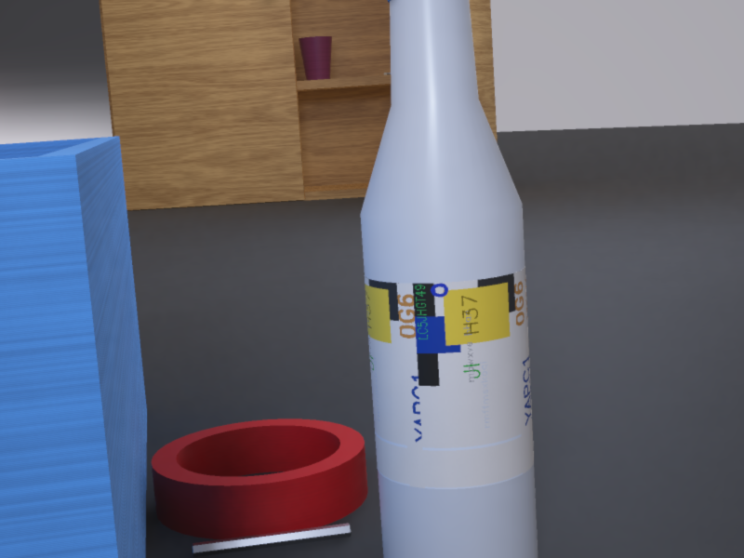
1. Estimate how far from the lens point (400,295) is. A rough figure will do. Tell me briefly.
I'd say 388 millimeters.
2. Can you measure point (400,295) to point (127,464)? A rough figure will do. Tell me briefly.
My estimate is 111 millimeters.
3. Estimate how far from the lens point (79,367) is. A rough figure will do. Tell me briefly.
About 275 millimeters.
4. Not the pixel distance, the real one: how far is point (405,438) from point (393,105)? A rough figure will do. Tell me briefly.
About 120 millimeters apart.
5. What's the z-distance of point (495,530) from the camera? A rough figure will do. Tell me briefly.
Roughly 398 millimeters.
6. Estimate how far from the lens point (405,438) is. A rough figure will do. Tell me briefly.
Estimated at 397 millimeters.
